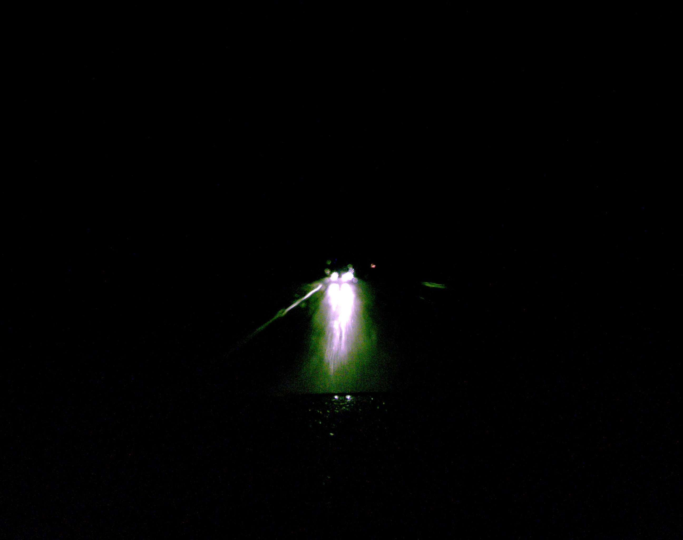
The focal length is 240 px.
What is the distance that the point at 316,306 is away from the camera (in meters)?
11.4

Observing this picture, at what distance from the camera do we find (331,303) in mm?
12197

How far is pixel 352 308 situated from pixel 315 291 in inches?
347

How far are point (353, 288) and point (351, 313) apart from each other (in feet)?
39.1

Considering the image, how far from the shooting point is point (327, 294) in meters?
16.6

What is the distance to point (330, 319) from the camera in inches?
321

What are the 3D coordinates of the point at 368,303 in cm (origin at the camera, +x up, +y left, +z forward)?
(-148, -126, 1169)

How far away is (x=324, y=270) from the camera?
78.3 metres

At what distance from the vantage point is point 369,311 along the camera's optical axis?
9446 mm

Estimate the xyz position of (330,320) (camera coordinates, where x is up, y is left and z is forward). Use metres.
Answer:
(-1.60, 0.42, 8.00)

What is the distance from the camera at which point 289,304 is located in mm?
10388

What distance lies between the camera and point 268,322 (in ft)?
24.6

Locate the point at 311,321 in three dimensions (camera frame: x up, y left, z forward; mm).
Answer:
(-1642, 1078, 8150)

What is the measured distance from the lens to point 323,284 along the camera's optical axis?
28.5m
